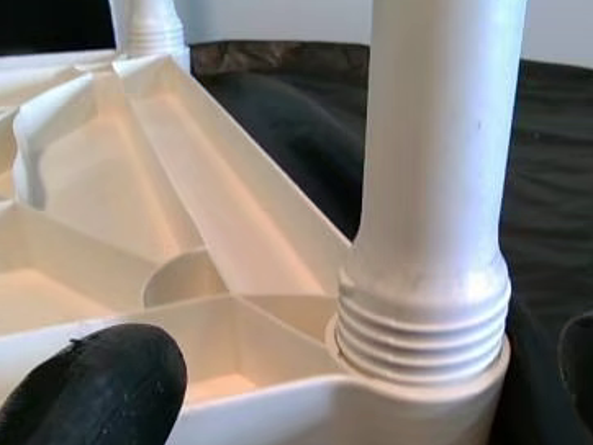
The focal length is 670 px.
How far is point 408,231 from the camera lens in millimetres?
164

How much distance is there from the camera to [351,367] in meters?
0.178

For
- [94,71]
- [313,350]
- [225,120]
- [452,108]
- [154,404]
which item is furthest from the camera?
[94,71]

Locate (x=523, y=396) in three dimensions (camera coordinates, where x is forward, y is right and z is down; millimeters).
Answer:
(180, 64, 49)

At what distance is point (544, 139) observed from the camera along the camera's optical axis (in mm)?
487

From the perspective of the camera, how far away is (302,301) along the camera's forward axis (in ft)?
0.715

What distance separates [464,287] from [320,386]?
0.047 m

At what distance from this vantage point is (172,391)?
9.6 centimetres

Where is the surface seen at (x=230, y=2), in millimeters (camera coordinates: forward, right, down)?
(779, -74, -249)

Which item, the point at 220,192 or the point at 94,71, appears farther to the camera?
the point at 94,71

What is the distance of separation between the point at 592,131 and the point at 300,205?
31.5 centimetres

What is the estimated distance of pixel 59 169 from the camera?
0.416 m

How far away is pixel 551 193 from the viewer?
39.6 centimetres

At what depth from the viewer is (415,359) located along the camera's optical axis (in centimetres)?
16.8

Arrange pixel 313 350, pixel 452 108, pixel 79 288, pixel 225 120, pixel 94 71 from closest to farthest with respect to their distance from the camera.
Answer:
pixel 452 108
pixel 313 350
pixel 79 288
pixel 225 120
pixel 94 71

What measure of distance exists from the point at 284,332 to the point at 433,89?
93 millimetres

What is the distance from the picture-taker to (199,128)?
0.445 m

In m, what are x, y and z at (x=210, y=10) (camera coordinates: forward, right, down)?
(0.787, -0.098, -0.242)

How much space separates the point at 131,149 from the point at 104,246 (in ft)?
0.584

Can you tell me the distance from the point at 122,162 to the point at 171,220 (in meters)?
0.104

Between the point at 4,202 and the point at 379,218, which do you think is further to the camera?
the point at 4,202

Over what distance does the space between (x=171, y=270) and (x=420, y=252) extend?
0.113 meters
